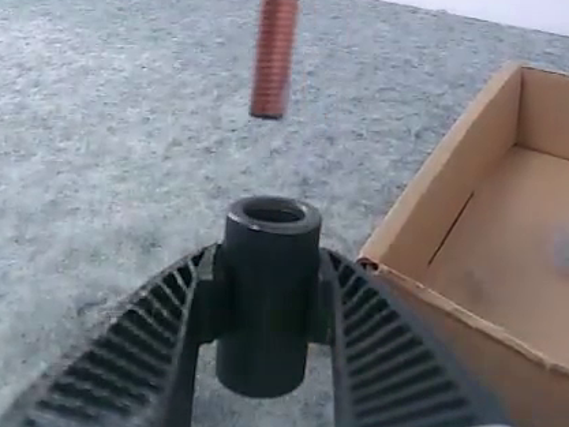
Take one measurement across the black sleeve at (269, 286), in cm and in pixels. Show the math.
Physical span ≈ 3.7 cm
Edge pixels: (269, 197), (269, 397)
Span in the image = 397 - 197 = 200 px
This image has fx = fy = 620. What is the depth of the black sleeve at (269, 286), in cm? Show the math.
Depth = focal length · physical span / span in the image = 620 · 3.7 / 200 = 11.5 cm
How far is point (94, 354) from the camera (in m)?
0.089
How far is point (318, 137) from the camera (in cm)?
29.0
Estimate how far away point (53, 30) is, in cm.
40.5
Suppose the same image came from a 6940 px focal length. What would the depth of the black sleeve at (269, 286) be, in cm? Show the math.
Depth = focal length · physical span / span in the image = 6940 · 3.7 / 200 = 128.4 cm
